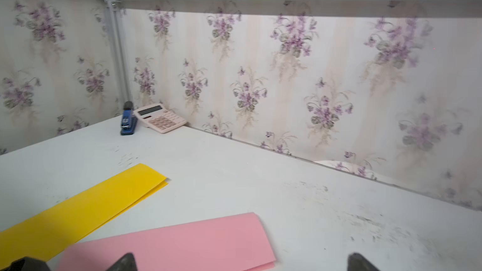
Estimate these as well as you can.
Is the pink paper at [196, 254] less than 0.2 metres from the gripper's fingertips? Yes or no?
no
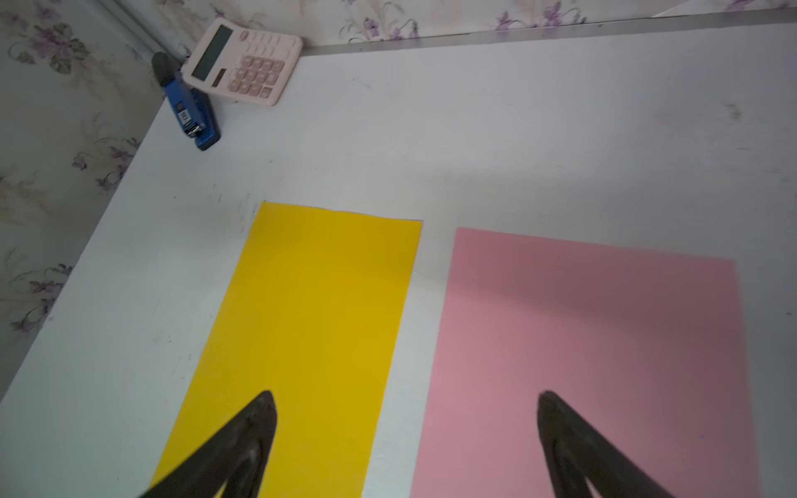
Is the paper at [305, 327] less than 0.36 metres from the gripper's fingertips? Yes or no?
yes
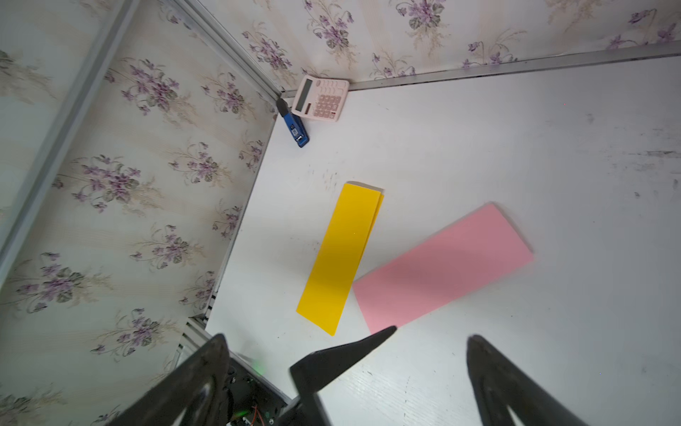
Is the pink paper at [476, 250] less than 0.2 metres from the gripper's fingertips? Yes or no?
no
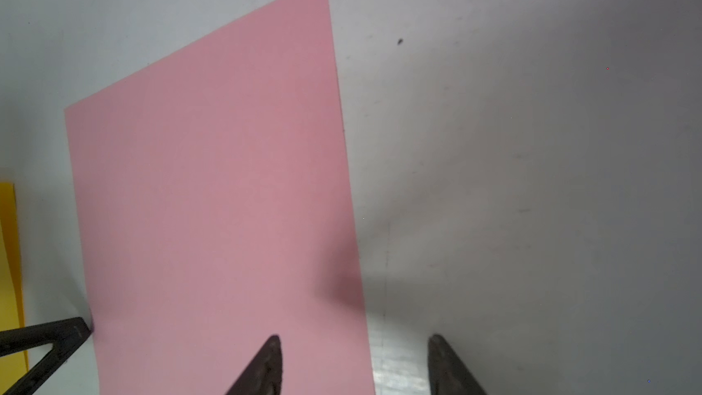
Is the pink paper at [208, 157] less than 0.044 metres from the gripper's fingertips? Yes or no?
no
